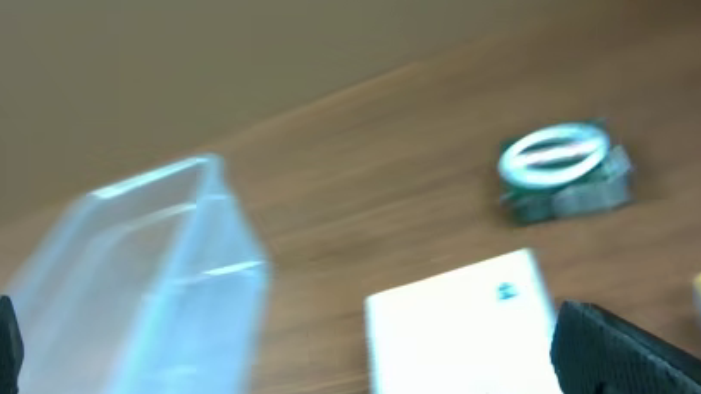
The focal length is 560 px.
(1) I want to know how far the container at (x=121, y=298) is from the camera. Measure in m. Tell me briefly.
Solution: The container at (x=121, y=298) sits 0.438 meters from the camera.
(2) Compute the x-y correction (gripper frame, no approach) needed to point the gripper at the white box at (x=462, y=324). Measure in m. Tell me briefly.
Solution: Shift 0.073 meters to the right and 0.120 meters down.
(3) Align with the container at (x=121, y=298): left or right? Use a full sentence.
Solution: With respect to the fingers, the container at (x=121, y=298) is located on the left.
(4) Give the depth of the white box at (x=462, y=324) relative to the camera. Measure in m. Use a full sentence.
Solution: The white box at (x=462, y=324) appears at a camera distance of 0.255 meters.
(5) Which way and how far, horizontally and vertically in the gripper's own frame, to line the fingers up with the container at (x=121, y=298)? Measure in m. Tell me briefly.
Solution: Move 0.144 meters to the left and 0.237 meters down.
